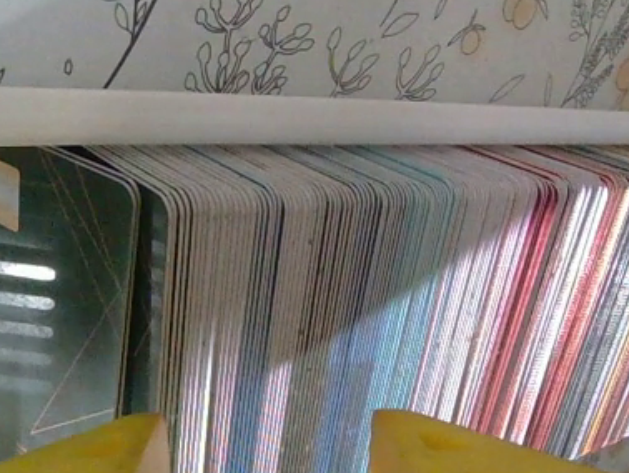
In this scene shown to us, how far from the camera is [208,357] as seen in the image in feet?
0.32

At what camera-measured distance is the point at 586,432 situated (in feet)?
0.60

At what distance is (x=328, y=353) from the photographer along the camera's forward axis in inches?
4.38

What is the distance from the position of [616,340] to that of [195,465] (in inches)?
4.48

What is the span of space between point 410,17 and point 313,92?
0.03m

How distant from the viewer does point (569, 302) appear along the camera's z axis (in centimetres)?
14.8

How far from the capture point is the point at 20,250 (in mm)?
100

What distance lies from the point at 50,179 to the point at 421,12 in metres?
0.11

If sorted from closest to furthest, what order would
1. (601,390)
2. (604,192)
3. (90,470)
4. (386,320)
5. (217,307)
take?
1. (90,470)
2. (217,307)
3. (386,320)
4. (604,192)
5. (601,390)

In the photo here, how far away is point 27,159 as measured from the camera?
9.4 cm

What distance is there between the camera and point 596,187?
135mm

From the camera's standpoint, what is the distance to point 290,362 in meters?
0.11

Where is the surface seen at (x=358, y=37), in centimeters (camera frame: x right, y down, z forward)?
(1.1, -4.8, 15.6)

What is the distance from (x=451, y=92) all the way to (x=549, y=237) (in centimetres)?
6.3

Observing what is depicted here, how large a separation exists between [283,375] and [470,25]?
0.371 ft

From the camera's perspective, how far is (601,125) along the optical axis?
153mm

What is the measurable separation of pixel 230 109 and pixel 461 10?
0.10m

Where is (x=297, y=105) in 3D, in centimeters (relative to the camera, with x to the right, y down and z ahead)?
(-0.3, -2.1, 10.5)

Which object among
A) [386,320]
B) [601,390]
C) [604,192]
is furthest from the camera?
[601,390]

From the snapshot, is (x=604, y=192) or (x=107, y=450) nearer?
(x=107, y=450)

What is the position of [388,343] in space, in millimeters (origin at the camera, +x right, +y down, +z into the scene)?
(13, 19, 119)

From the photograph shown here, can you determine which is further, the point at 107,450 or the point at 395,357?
the point at 395,357
